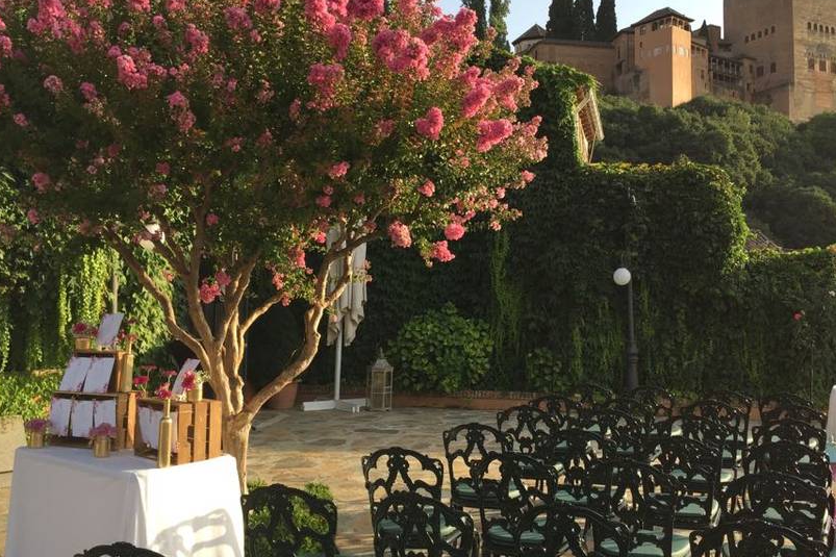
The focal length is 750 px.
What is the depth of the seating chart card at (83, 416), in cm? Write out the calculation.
Opposite edges: (83, 399), (80, 437)
True size ≈ 19.6 cm
Size in pixels = sqrt((83 - 80)^2 + (437 - 399)^2) = 38 px
Distance from the camera = focal length * true size / size in pixels = 750 * 19.6 / 38 = 386.8 cm
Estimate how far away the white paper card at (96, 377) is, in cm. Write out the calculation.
Opposite edges: (103, 356), (93, 393)
True size ≈ 19.5 cm
Size in pixels = sqrt((103 - 93)^2 + (393 - 356)^2) = 38 px
Distance from the camera = focal length * true size / size in pixels = 750 * 19.5 / 38 = 384.9 cm
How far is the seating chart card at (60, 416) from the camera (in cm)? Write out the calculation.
Opposite edges: (62, 397), (56, 435)
True size ≈ 20.1 cm
Size in pixels = sqrt((62 - 56)^2 + (435 - 397)^2) = 38 px
Distance from the camera = focal length * true size / size in pixels = 750 * 20.1 / 38 = 396.7 cm
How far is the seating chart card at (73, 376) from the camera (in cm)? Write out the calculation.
Opposite edges: (81, 356), (68, 391)
True size ≈ 19.9 cm
Size in pixels = sqrt((81 - 68)^2 + (391 - 356)^2) = 37 px
Distance from the camera = focal length * true size / size in pixels = 750 * 19.9 / 37 = 403.4 cm
